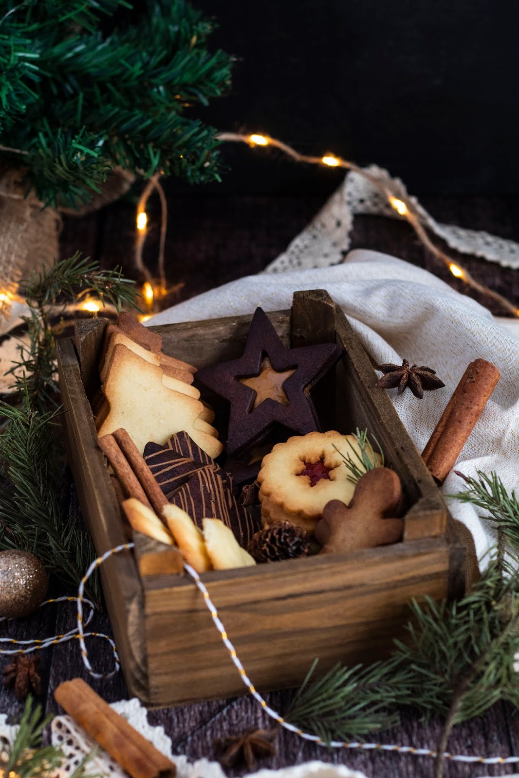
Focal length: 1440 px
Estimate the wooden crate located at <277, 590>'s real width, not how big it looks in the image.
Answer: 190 mm
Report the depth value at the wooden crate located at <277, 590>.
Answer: 759 mm
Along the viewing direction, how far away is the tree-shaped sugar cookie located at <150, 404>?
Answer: 900 mm
